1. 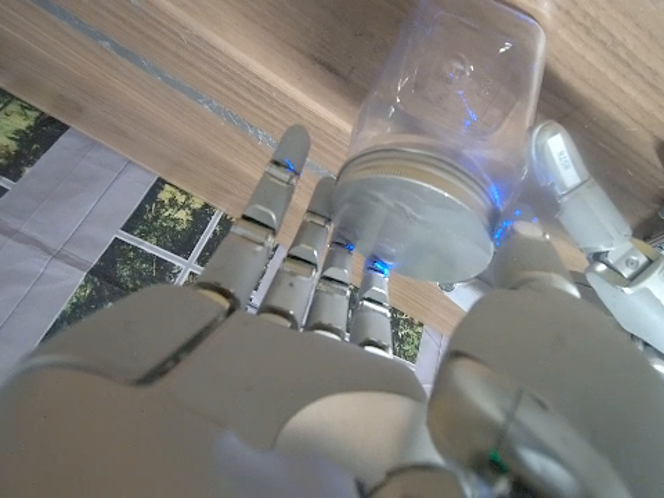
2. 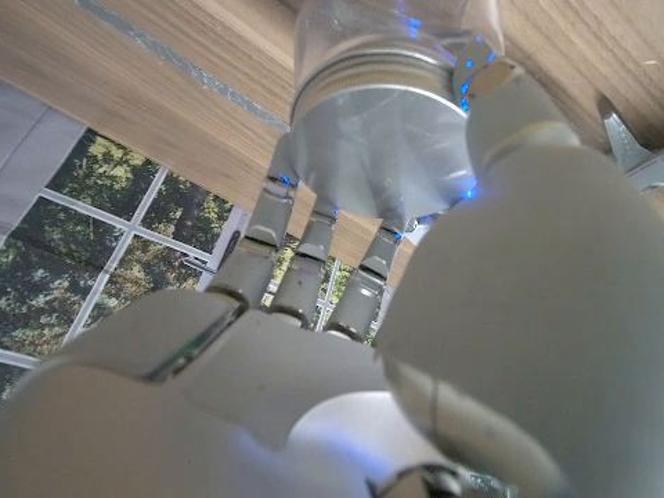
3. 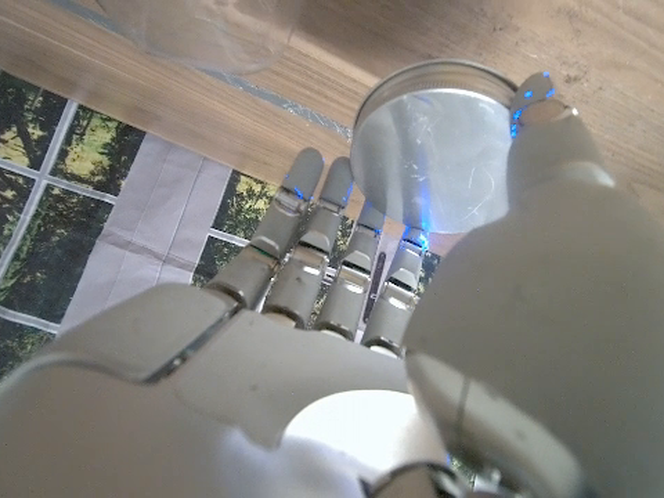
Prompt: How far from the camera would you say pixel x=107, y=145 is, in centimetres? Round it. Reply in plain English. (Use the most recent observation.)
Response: That's 56 cm.

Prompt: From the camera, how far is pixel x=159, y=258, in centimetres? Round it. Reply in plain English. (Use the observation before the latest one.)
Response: The camera is 51 cm from pixel x=159, y=258.

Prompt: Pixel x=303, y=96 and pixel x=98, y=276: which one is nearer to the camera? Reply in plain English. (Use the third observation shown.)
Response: Pixel x=303, y=96 sits closer.

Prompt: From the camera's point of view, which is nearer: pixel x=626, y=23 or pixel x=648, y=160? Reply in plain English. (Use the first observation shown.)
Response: The nearer one is pixel x=626, y=23.

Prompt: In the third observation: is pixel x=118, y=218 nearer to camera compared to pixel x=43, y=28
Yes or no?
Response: no

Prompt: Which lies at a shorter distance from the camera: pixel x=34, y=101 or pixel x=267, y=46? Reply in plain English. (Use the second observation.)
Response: I'd say pixel x=267, y=46.

